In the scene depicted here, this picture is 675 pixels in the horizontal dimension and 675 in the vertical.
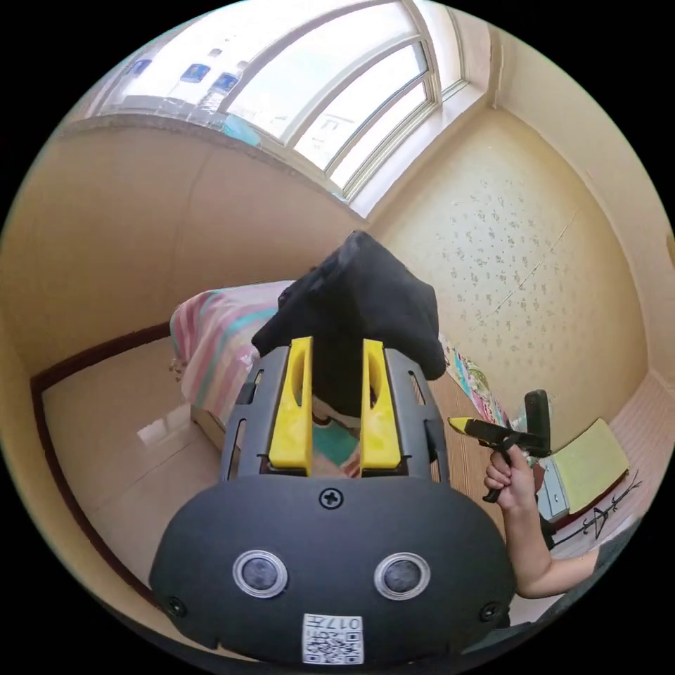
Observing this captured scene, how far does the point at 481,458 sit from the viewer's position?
2.198ft

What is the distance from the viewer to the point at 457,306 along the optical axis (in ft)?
5.135

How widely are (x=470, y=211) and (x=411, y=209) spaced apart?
514 millimetres

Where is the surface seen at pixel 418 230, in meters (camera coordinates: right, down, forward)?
(0.663, -0.987, 1.460)

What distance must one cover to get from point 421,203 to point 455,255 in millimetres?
536

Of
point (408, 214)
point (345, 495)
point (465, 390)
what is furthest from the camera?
point (408, 214)

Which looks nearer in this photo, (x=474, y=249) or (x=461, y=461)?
(x=461, y=461)

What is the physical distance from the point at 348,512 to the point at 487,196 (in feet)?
6.831

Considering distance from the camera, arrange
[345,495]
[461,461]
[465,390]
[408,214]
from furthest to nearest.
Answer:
[408,214] → [465,390] → [461,461] → [345,495]

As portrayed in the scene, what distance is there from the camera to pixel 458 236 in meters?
1.337

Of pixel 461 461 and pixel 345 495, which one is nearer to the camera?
pixel 345 495

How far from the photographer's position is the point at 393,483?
4.8cm

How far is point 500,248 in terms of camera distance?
4.011ft

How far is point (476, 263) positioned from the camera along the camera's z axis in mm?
1359

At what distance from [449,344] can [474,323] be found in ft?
1.042

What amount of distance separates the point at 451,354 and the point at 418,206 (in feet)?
4.233

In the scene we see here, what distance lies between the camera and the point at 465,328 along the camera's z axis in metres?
1.599

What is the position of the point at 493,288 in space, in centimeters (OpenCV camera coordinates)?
(133.2, -50.2, 137.9)

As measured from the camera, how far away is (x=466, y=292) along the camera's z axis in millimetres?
1490

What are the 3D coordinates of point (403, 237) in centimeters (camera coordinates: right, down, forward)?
(55.1, -94.7, 152.6)

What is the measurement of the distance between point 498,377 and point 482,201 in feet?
5.288

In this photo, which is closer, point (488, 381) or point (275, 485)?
point (275, 485)

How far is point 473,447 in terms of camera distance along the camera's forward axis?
675 mm
